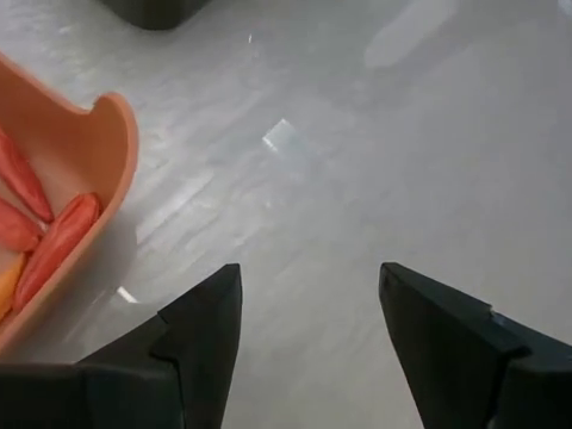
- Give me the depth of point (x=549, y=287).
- I'd estimate 11.0 in.
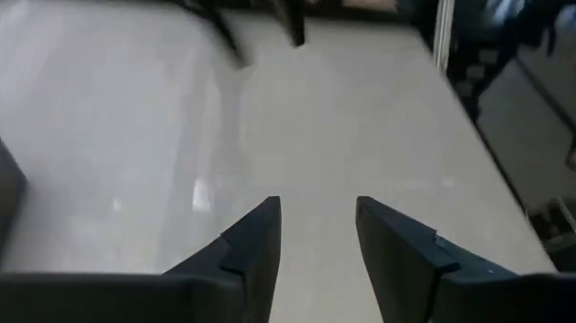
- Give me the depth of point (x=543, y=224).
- I'd estimate 13.3 in.
